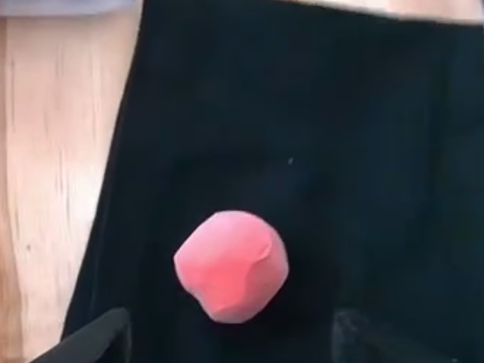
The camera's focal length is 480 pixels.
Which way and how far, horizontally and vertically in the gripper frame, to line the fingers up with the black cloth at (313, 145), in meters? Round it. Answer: Aligning the claw with the black cloth at (313, 145) in the end effector's frame takes 0.03 meters right and 0.03 meters up.
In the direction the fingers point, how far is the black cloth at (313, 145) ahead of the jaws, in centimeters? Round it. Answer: It's 8 centimeters.
